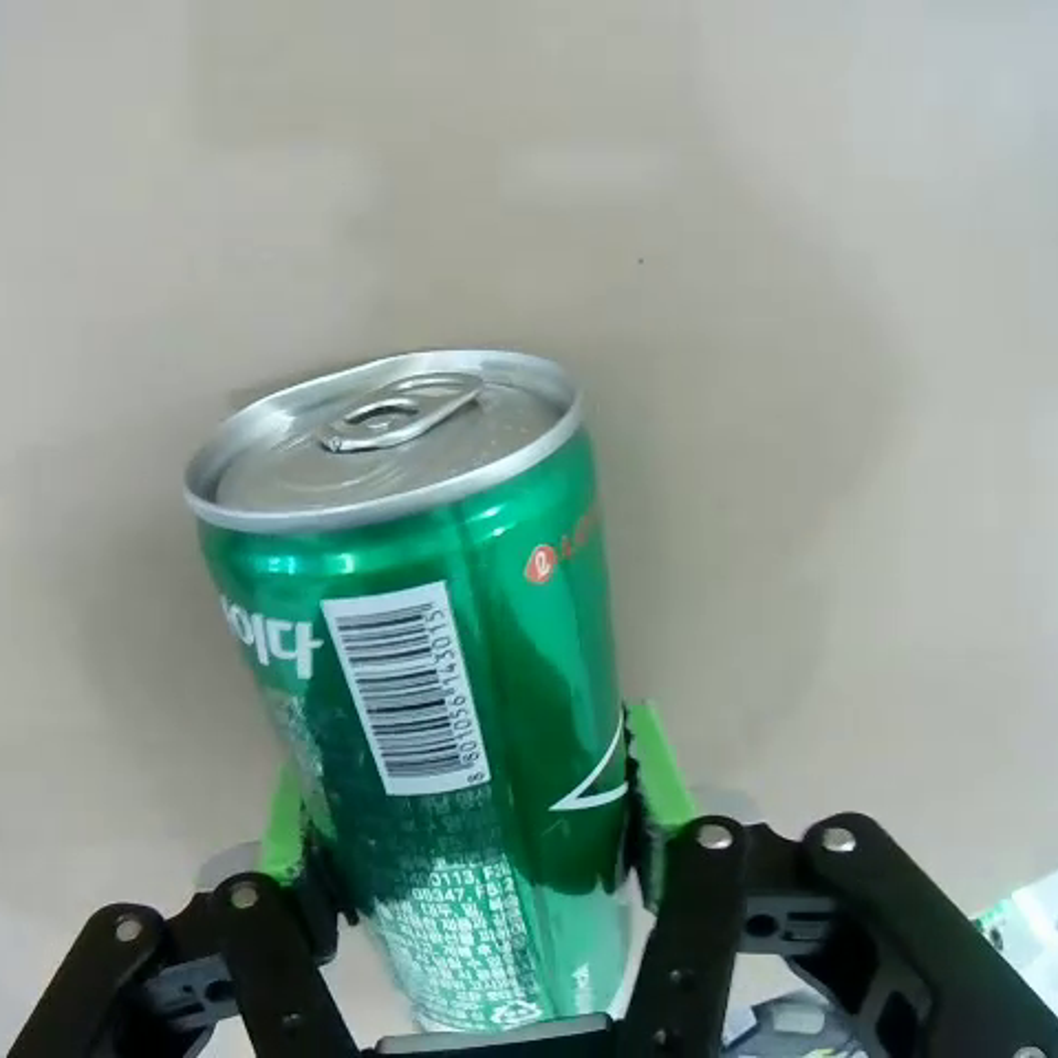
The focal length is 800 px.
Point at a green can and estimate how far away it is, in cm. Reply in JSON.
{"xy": [397, 508], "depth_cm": 8.2}
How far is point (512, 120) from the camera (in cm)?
10.8
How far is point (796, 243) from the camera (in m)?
0.119
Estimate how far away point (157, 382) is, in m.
0.121
